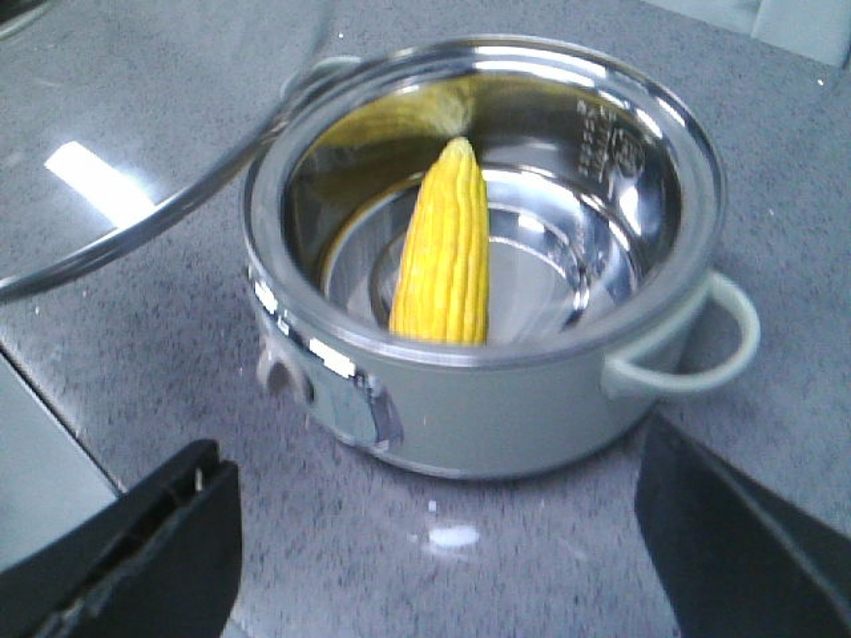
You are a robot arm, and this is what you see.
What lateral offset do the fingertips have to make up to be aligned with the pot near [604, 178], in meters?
0.105 m right, roughly.

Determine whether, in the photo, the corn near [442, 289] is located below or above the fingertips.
In the photo, the corn near [442, 289] is above the fingertips.

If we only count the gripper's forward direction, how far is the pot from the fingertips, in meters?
Close to 0.299 m.

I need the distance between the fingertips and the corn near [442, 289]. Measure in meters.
0.226 m from the fingertips.

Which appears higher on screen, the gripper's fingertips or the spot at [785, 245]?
In the picture, the spot at [785, 245] appears higher than the gripper's fingertips.

